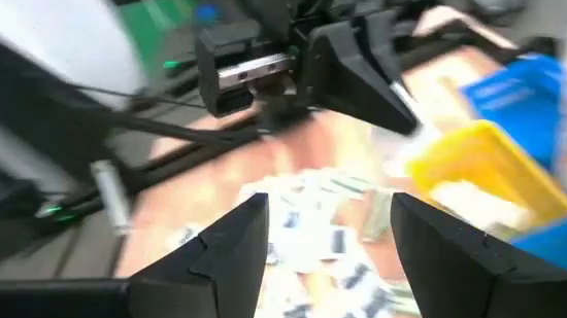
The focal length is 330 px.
Is the yellow bin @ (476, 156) to your left, gripper-wise? True or false?
False.
How far must I push the gripper forward so the fingertips line up with the yellow bin? A rough figure will do. Don't use digits.
Thirty centimetres.
